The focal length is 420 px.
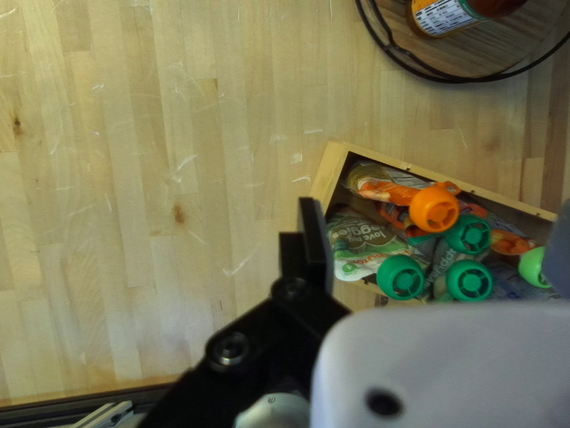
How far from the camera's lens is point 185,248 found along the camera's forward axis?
0.44 meters

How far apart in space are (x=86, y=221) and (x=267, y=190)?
18.9 centimetres

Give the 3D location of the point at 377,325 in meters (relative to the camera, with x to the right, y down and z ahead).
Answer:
(0.020, 0.024, 0.090)

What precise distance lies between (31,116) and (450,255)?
15.94 inches

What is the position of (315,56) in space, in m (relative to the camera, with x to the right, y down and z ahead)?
(0.031, -0.160, 0.419)

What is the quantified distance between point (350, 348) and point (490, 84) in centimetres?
45.9

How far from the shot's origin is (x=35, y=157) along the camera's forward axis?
1.295ft

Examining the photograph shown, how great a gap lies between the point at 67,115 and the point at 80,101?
1.9 cm

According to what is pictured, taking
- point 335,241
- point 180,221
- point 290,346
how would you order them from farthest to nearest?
point 180,221
point 335,241
point 290,346

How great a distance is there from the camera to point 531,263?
33.8 cm

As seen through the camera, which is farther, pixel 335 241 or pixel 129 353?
pixel 129 353

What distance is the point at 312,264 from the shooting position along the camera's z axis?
0.403 feet

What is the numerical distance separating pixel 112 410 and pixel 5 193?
0.820 ft

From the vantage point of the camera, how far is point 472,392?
0.07 metres

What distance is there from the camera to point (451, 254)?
0.36 meters

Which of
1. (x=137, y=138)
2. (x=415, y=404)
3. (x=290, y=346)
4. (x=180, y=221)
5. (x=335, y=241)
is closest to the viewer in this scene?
(x=415, y=404)

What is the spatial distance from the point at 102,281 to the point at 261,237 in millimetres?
175

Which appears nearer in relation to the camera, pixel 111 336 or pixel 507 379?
pixel 507 379

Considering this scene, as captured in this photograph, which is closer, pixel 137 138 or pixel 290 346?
pixel 290 346

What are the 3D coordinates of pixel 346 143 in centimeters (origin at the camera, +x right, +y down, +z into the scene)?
(5.8, -6.6, 39.2)

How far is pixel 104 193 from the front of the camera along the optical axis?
16.32 inches

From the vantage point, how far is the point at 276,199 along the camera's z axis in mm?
447

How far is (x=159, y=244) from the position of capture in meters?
0.44
